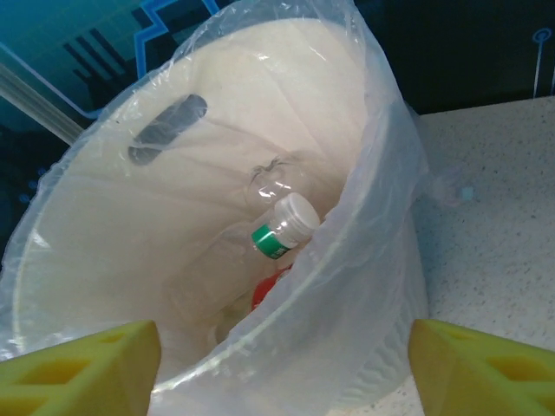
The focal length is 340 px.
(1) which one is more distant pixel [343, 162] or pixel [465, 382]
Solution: pixel [343, 162]
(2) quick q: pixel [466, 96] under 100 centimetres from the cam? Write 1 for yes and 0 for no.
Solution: 1
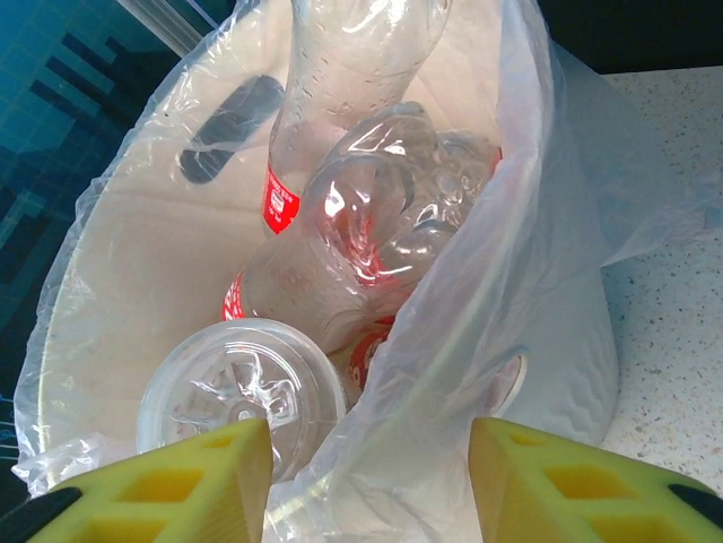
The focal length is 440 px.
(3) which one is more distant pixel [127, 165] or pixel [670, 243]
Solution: pixel [670, 243]
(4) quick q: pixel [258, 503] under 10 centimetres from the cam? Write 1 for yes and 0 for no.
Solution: 1
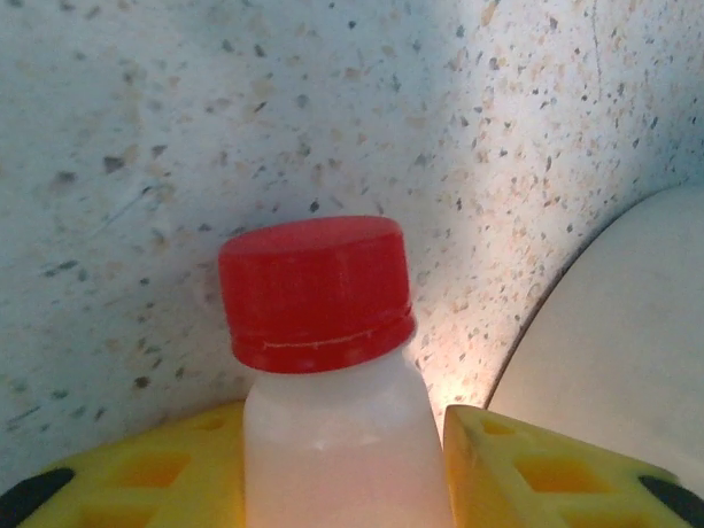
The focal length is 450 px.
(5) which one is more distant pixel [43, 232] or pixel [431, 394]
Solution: pixel [431, 394]
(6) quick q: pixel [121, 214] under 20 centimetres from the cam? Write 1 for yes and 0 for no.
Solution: 1
